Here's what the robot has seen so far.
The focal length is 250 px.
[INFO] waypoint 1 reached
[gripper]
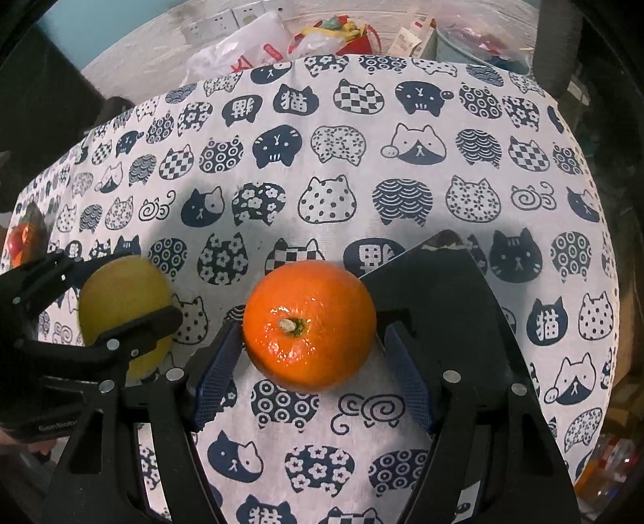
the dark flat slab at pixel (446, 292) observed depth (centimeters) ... 13.1
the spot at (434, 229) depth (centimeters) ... 14.9
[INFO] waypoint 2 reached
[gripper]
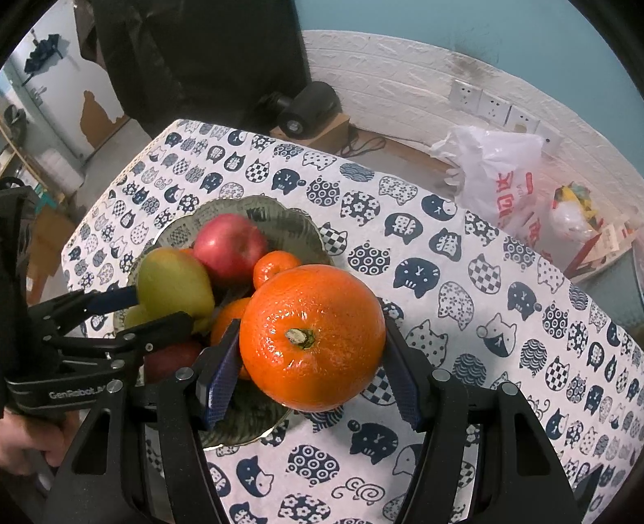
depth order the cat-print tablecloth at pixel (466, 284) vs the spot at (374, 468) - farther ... cat-print tablecloth at pixel (466, 284)
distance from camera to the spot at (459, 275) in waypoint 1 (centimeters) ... 13.1
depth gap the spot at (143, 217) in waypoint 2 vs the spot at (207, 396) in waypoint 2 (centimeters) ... 26.8
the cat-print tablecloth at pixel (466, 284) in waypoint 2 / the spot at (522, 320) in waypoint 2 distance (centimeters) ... 7.7
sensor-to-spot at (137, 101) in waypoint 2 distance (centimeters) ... 49.1
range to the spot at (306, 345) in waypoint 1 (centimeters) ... 9.4
